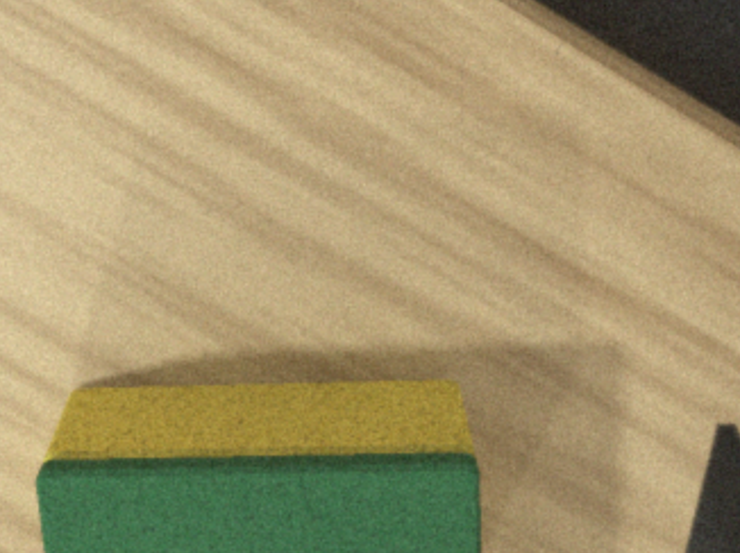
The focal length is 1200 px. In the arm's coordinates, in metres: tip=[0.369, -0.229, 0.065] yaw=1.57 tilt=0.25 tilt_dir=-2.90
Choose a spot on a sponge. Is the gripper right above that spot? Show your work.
Sponge: pixel (264, 517)
Spot straight below the gripper: (289, 118)
Error right in the picture ≈ -0.005 m
Error up in the picture ≈ -0.072 m
Picture right, in the arm's axes = (cos(yaw), sin(yaw)) = (cos(1.57), sin(1.57)) = (0.001, 1.000)
Picture up, in the arm's axes = (-sin(yaw), cos(yaw)) = (-1.000, 0.001)
Move = error right · picture right + error up · picture up = -0.005 · (0.001, 1.000) + (-0.072) · (-1.000, 0.001) = (0.072, -0.005) m
Target = tip + move = (0.369, -0.229) + (0.072, -0.005) = (0.441, -0.234) m
Distance to move = √(0.072² + (-0.005)²) = 0.072 m
Lined up (within 0.02 m)? 0.072 ≥ 0.02, so no
